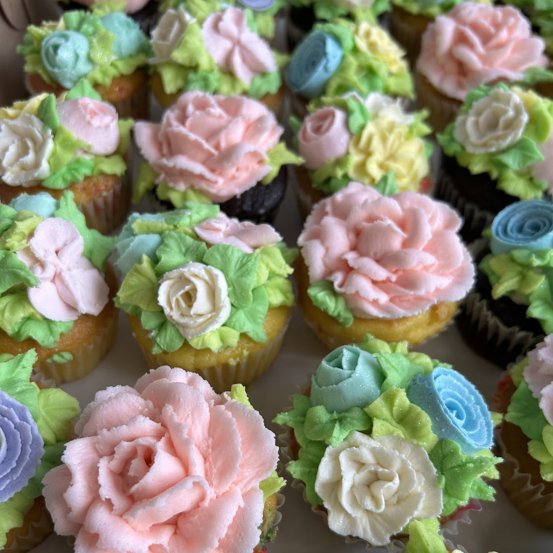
Width across the pink buttercream rose near (387, 250), please. I need it in millimeters. -> Approximately 70 millimetres.
Jaw opening for the pale yellow carnation near (388, 155)? I need it in millimeters. -> Approximately 38 millimetres.
what length is the light blue rose swirl near (453, 409)
I need it in millimeters. -> Approximately 35 millimetres.
How far is the light blue rose swirl near (453, 409) from where the picture was taken? I need it in millimeters. -> Approximately 298 millimetres.
Not the length, the width: how wide is the cupcake near (205, 291)? I need it in millimeters. -> Approximately 71 millimetres.
Is the cream colored rose near (376, 486) more than 90 millimetres in width? -> No.
